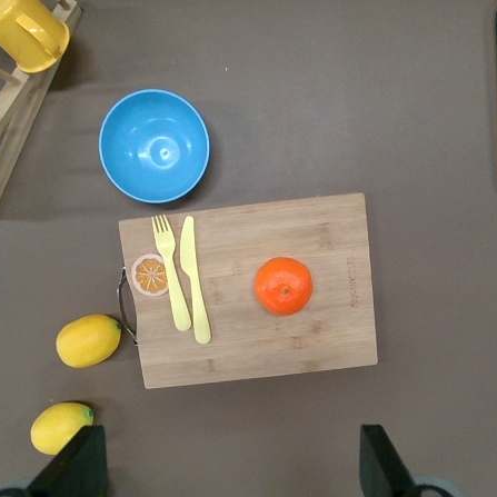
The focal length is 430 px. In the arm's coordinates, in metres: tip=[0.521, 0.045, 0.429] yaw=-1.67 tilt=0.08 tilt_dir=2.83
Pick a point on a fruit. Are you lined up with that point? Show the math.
Fruit: at (284, 280)
Where the gripper would land: (258, 268)
Gap right in the picture ~ 0.031 m
Gap up in the picture ~ -0.012 m
Picture right, in the arm's axes = (cos(yaw), sin(yaw)) = (cos(-1.67), sin(-1.67)) = (-0.099, -0.995)
Picture up, in the arm's axes = (-sin(yaw), cos(yaw)) = (0.995, -0.099)
Move = gap right * picture right + gap up * picture up = 0.031 * (-0.099, -0.995) + (-0.012) * (0.995, -0.099) = (-0.015, -0.030) m
Target = tip + move = (0.521, 0.045) + (-0.015, -0.030) = (0.506, 0.015) m
Length of the move = sqrt((-0.015)**2 + (-0.030)**2) = 0.034 m
Lined up (within 0.02 m)? 0.034 >= 0.02, so no
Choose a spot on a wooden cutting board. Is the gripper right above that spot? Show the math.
Wooden cutting board: at (320, 232)
Where the gripper would land: (258, 268)
Gap right in the picture ~ 0.083 m
Gap up in the picture ~ 0.041 m
Picture right, in the arm's axes = (cos(yaw), sin(yaw)) = (cos(-1.67), sin(-1.67)) = (-0.099, -0.995)
Picture up, in the arm's axes = (-sin(yaw), cos(yaw)) = (0.995, -0.099)
Move = gap right * picture right + gap up * picture up = 0.083 * (-0.099, -0.995) + 0.041 * (0.995, -0.099) = (0.033, -0.087) m
Target = tip + move = (0.521, 0.045) + (0.033, -0.087) = (0.554, -0.042) m
Length of the move = sqrt(0.033**2 + (-0.087)**2) = 0.093 m
Lined up (within 0.02 m)? 0.093 >= 0.02, so no
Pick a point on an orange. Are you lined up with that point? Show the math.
Orange: at (148, 275)
Where the gripper would land: (258, 268)
Gap right in the picture ~ -0.150 m
Gap up in the picture ~ -0.010 m
Picture right, in the arm's axes = (cos(yaw), sin(yaw)) = (cos(-1.67), sin(-1.67)) = (-0.099, -0.995)
Picture up, in the arm's axes = (-sin(yaw), cos(yaw)) = (0.995, -0.099)
Move = gap right * picture right + gap up * picture up = -0.150 * (-0.099, -0.995) + (-0.010) * (0.995, -0.099) = (0.005, 0.150) m
Target = tip + move = (0.521, 0.045) + (0.005, 0.150) = (0.526, 0.195) m
Length of the move = sqrt(0.005**2 + 0.150**2) = 0.150 m
Lined up (within 0.02 m)? 0.150 >= 0.02, so no
